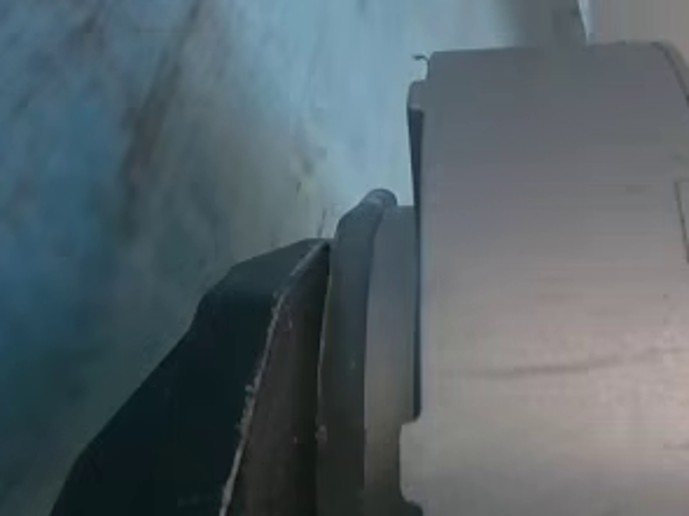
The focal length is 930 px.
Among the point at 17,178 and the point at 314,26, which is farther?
the point at 314,26

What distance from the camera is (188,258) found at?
13.2 centimetres

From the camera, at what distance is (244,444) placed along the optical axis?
0.07m

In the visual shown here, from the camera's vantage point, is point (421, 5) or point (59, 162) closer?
point (59, 162)

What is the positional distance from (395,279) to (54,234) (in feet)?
0.13

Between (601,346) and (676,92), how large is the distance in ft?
0.10

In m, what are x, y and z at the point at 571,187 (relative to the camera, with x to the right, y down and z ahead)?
(0.020, -0.006, 0.079)

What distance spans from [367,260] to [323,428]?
0.058ft

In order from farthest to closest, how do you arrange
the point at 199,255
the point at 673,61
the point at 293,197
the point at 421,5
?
the point at 421,5, the point at 293,197, the point at 199,255, the point at 673,61

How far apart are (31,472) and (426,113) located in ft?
0.18

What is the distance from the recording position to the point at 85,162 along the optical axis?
0.363ft

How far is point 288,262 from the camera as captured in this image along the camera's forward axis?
0.301 feet

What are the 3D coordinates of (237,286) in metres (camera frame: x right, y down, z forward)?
(-0.010, 0.003, 0.087)

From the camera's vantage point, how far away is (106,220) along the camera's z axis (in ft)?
0.37

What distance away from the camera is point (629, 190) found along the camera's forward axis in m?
0.08

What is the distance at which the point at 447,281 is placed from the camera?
7.4 centimetres

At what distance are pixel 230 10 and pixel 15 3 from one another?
0.173 ft

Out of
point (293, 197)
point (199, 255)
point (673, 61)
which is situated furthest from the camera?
point (293, 197)

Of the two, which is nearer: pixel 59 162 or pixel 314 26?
pixel 59 162

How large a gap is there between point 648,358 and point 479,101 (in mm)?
32

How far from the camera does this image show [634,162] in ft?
0.26

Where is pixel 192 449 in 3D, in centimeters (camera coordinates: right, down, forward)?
(-1.1, 1.4, 6.7)

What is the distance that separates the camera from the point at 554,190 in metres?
0.08
